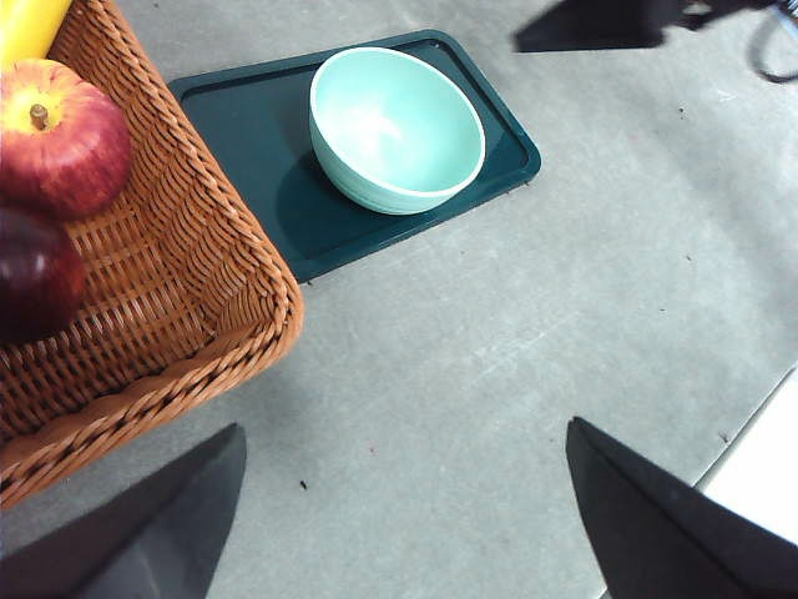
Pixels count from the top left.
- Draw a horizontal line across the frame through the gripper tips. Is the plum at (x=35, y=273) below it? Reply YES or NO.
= NO
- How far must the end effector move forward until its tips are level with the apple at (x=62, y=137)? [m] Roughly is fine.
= 0.16
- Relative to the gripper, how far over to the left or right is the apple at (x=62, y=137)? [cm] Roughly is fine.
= 16 to the left
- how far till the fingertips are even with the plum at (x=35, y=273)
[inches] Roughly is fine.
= 5
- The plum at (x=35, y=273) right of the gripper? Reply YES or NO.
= NO
